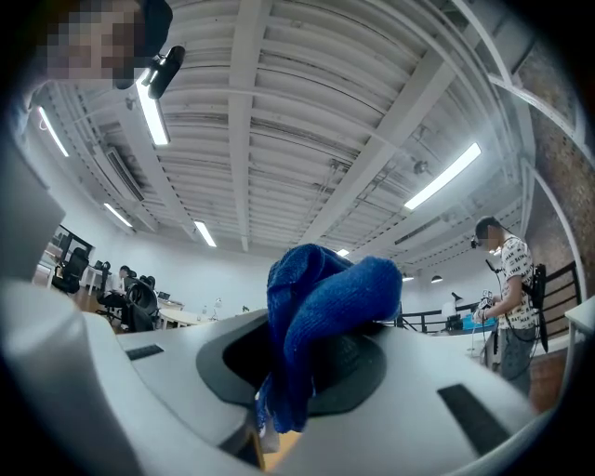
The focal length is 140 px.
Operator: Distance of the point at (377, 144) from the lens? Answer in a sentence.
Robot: It's roughly 123 cm from the lens.
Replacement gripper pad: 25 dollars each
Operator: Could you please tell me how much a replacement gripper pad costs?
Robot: A replacement gripper pad costs 25 dollars.
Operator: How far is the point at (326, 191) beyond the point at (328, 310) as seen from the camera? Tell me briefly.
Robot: by 213 cm
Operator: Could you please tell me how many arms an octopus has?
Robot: An octopus has eight arms.
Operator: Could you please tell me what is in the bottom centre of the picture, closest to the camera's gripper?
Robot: A crumpled blue cloth
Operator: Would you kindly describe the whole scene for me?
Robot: This is a wide, fisheye view of a bright indoor workspace with a white ribbed ceiling and long strip lights. A piece of fabric is bunched up in front of the camera, between the pale parts of the device. Office chairs and desks can be seen to the left, and someone in a patterned shirt stands to the right.
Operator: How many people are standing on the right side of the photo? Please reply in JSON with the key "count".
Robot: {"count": 1}
